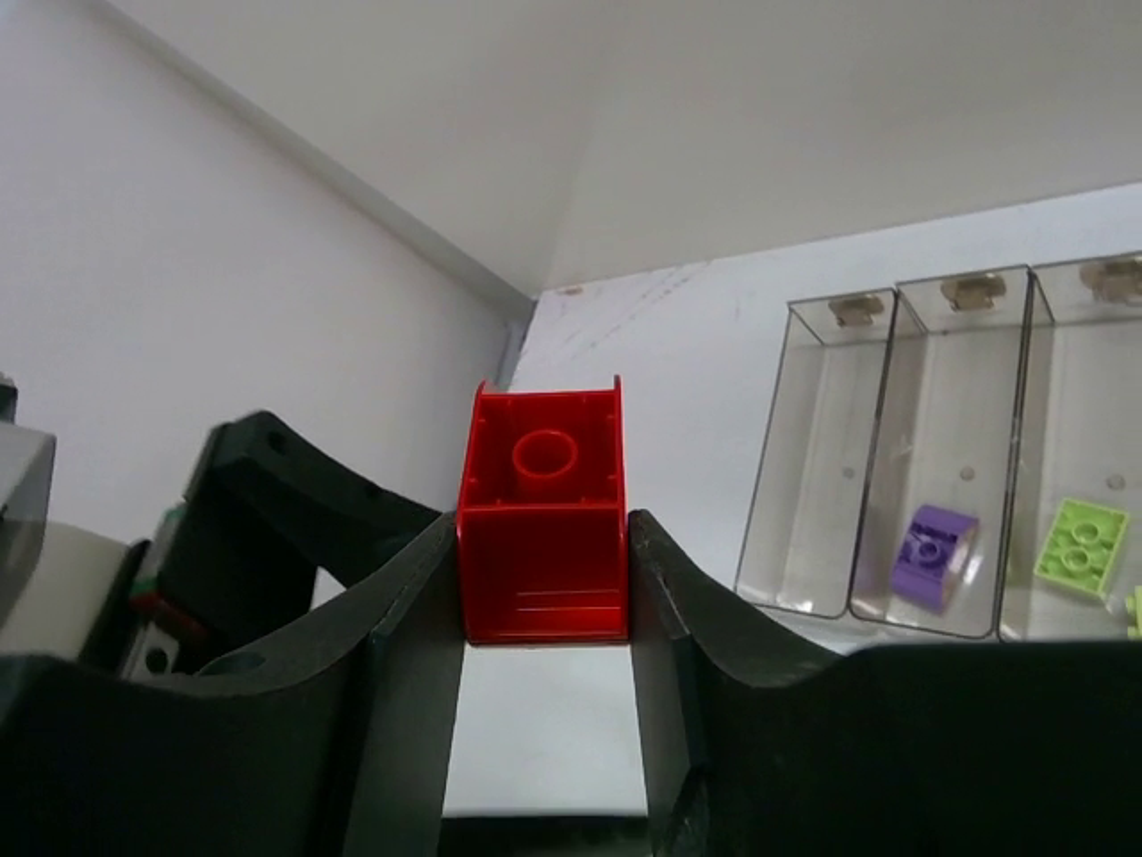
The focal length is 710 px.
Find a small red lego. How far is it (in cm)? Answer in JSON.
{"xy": [541, 516], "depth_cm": 12.7}
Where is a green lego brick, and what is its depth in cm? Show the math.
Pixel: (1089, 534)
Edge pixels: (1068, 587), (1096, 506)
Apparent size = sqrt((1096 - 1068)^2 + (587 - 506)^2) = 86 px
Physical size: about 4.8 cm
Distance from the camera = focal length * physical size / apparent size = 710 * 4.8 / 86 = 39.6 cm
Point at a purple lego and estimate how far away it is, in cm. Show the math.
Pixel: (937, 540)
Edge pixels: (916, 602), (949, 512)
Apparent size = sqrt((949 - 916)^2 + (602 - 512)^2) = 96 px
Physical size: about 6.0 cm
Distance from the camera = focal length * physical size / apparent size = 710 * 6.0 / 96 = 44.4 cm
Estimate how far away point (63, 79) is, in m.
0.58
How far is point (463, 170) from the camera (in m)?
0.66
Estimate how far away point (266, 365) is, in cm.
71.7
